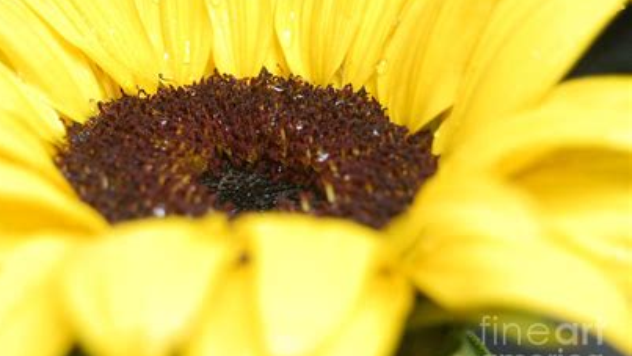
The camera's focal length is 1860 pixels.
Seen from the camera, the dewy petal seen at (x=143, y=294) lies at a depth of 25.3 cm.
The direct distance between the dewy petal seen at (x=143, y=294) and the dark brown disk floret seen at (x=245, y=151) works out to 11.3 cm.
Comparing the spot at pixel (x=330, y=179) and the spot at pixel (x=493, y=163), the more distant object is the spot at pixel (x=330, y=179).
The camera is separated from the dark brown disk floret seen at (x=245, y=151) by 36.4 cm.
Taking depth into account, the spot at pixel (x=347, y=91) and the spot at pixel (x=620, y=254) are 10.4 cm apart.
Out of the spot at pixel (x=347, y=91) and the spot at pixel (x=620, y=254), the one further from the camera is the spot at pixel (x=347, y=91).
Measured in 3D, the distance from the spot at pixel (x=330, y=179) to the spot at pixel (x=493, y=163) is 5.9 cm.
